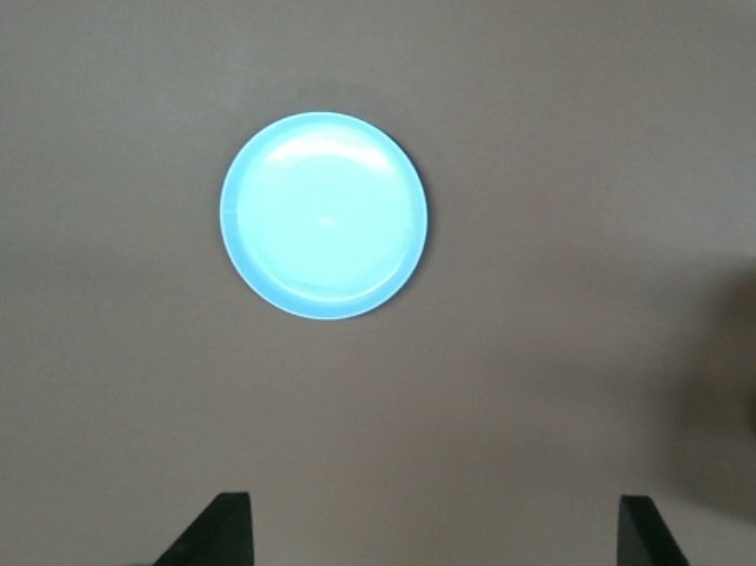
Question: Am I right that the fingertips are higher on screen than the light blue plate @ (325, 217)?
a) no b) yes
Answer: a

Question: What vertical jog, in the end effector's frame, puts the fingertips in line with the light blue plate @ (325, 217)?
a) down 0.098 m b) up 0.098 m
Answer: b

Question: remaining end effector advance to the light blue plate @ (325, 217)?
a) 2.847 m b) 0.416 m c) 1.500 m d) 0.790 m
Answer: b

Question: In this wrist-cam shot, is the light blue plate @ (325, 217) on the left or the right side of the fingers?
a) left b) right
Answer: a

